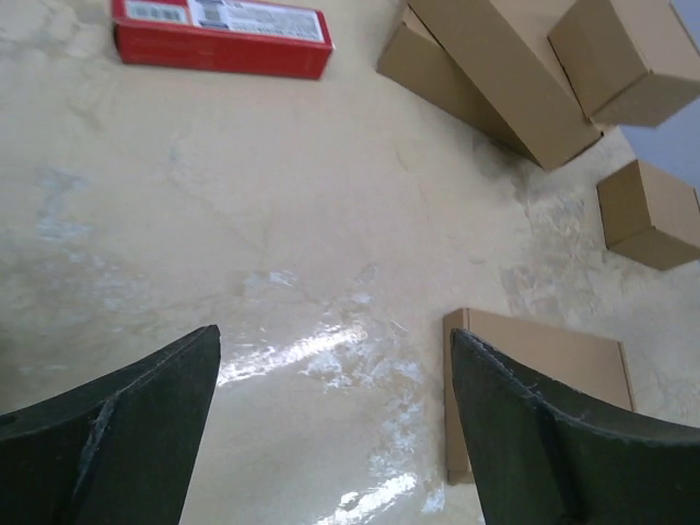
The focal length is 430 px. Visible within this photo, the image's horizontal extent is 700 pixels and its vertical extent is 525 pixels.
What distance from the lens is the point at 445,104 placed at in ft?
1.634

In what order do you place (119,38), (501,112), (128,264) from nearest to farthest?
(128,264)
(119,38)
(501,112)

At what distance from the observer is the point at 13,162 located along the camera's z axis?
29.5cm

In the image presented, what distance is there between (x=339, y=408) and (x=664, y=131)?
0.684 metres

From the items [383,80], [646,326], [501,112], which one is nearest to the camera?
[501,112]

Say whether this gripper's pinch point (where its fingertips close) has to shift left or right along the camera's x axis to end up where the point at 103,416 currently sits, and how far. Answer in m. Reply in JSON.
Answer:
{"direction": "left", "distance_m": 0.039}

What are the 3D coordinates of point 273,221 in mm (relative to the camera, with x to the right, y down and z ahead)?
(-70, -38, 360)

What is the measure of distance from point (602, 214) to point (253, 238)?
1.514 ft

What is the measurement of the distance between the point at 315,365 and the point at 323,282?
0.228 ft

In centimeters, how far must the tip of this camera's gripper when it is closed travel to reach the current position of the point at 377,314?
22.2

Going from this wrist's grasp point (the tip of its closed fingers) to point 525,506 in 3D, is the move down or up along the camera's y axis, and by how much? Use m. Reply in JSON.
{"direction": "down", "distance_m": 0.023}

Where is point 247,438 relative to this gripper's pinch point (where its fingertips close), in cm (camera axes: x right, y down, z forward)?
(-6.7, 9.4, 14.3)

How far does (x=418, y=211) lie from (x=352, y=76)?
17.0cm

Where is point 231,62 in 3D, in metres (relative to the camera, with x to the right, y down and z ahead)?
(-0.115, -0.186, 0.387)

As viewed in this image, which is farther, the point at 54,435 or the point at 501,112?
the point at 501,112

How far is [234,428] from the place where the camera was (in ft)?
0.952

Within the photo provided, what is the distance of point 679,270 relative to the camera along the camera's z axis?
0.590 metres

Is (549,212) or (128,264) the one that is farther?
(549,212)

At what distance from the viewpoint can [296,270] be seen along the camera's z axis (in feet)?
1.156

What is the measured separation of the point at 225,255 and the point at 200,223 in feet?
0.105

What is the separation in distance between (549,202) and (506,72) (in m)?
0.180

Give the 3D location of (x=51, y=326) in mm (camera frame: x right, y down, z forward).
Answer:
(-194, 38, 268)

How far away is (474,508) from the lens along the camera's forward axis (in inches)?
13.36

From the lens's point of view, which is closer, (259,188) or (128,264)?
(128,264)

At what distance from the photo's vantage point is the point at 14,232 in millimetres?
279

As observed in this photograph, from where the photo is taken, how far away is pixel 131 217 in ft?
1.030

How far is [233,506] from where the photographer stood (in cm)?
27.3
